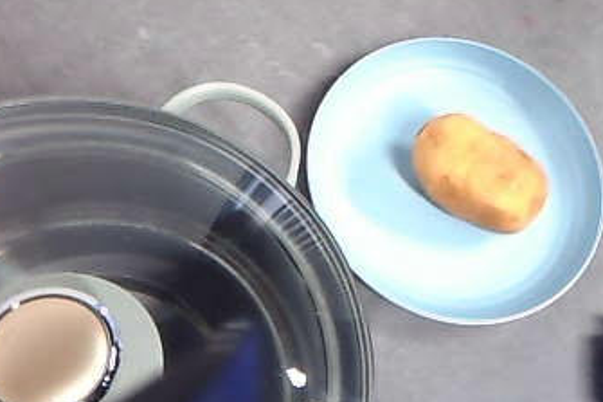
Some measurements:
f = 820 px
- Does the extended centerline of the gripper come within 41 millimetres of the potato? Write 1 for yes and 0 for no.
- 0
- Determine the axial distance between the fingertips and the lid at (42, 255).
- 228 millimetres ahead.
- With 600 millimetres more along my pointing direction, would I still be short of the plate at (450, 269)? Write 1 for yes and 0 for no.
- 0
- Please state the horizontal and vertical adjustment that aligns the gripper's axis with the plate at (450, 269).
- Move the gripper 18 millimetres to the right and 164 millimetres down.
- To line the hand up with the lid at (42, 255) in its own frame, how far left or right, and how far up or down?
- The in-plane displacement from the gripper axis to the lid at (42, 255) amounts to 175 millimetres to the left and 94 millimetres down.
